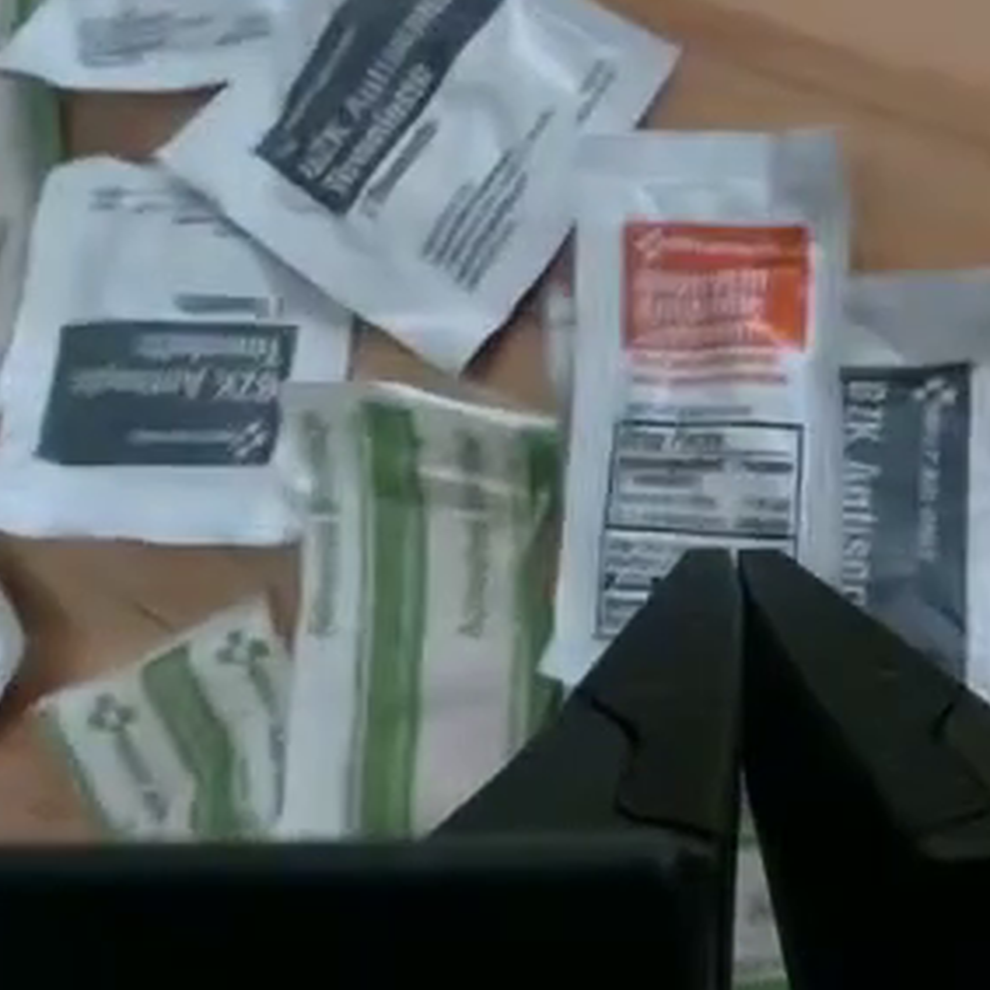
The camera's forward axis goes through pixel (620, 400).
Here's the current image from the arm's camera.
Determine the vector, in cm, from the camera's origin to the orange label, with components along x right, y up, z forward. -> (0.8, 1.4, 12.7)
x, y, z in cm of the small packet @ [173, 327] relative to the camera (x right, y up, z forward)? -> (-6.3, 0.9, 15.2)
